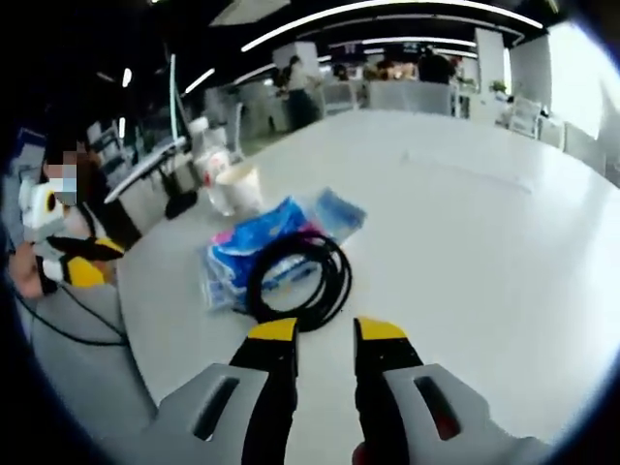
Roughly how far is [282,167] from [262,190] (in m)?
0.105

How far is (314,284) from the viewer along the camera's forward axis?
0.199 metres

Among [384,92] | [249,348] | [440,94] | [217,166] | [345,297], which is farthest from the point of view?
[384,92]

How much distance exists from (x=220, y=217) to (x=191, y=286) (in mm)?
151

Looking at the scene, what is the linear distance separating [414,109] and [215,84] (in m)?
4.446

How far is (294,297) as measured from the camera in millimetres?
192

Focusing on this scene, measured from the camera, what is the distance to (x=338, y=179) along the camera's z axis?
35.9 centimetres

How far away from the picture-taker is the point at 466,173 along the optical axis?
0.308 m

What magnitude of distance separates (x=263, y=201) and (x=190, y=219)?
0.172 m

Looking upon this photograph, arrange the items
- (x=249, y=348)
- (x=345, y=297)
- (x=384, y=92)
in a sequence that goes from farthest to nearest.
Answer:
(x=384, y=92) → (x=345, y=297) → (x=249, y=348)

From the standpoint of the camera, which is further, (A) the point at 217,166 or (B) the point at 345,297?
(A) the point at 217,166

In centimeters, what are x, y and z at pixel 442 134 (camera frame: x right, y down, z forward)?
(37.0, -28.1, 49.1)

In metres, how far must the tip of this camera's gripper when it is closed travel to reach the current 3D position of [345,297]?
0.049

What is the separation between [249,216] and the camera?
0.324m

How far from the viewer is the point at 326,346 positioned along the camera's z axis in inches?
5.92

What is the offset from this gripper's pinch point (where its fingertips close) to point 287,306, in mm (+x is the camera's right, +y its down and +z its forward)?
(-42, 21, 59)

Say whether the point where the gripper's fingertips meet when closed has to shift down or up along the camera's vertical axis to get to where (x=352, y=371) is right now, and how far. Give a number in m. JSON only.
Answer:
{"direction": "down", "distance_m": 0.056}

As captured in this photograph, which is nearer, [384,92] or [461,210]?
[461,210]

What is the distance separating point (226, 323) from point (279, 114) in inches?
163.01

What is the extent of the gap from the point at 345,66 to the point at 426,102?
6.886ft

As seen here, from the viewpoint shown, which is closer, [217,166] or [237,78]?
[217,166]

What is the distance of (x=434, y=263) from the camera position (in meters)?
0.188

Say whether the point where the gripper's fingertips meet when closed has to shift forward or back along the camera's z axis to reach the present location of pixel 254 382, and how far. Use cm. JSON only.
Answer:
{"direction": "back", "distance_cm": 7.7}

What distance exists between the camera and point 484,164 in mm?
326

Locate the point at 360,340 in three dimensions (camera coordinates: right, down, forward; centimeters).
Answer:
(1.8, 5.0, 7.9)

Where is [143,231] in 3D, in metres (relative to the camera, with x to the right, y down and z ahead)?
(-1.432, 0.028, 1.232)

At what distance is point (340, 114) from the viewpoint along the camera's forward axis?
876 mm
